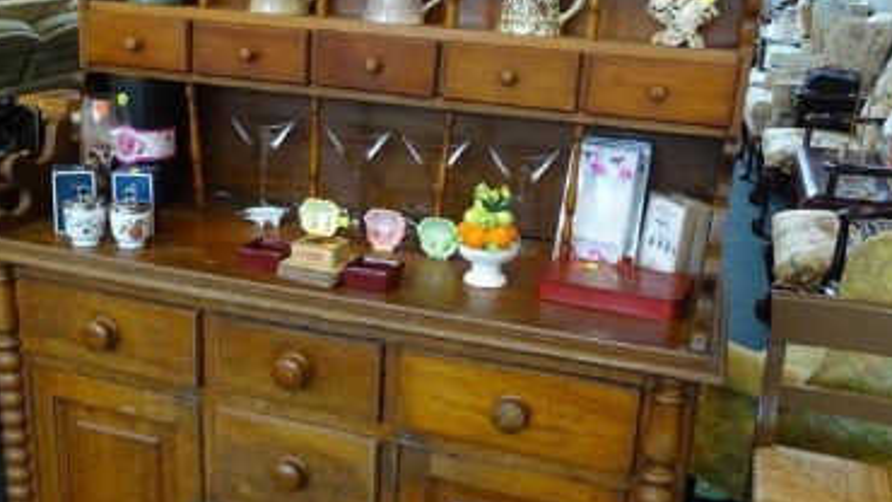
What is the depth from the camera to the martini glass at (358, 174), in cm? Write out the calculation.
Edge pixels: (358, 125), (358, 213)
Actual size parallel to the image plane ≈ 17.1 cm
Size in pixels = 213 - 125 = 88 px
Focal length ≈ 940 px
Distance = focal length · actual size / size in pixels = 940 · 17.1 / 88 = 182.7 cm
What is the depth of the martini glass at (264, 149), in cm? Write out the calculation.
Edge pixels: (264, 122), (264, 206)
Actual size parallel to the image plane ≈ 17.0 cm
Size in pixels = 206 - 122 = 84 px
Distance = focal length · actual size / size in pixels = 940 · 17.0 / 84 = 190.2 cm
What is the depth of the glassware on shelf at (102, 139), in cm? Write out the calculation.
Edge pixels: (107, 93), (107, 197)
Actual size parallel to the image plane ≈ 19.7 cm
Size in pixels = 197 - 93 = 104 px
Distance = focal length · actual size / size in pixels = 940 · 19.7 / 104 = 178.1 cm
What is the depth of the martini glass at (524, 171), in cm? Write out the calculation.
Edge pixels: (488, 157), (562, 157)
Actual size parallel to the image plane ≈ 13.7 cm
Size in pixels = 562 - 488 = 74 px
Distance = focal length · actual size / size in pixels = 940 · 13.7 / 74 = 174.0 cm
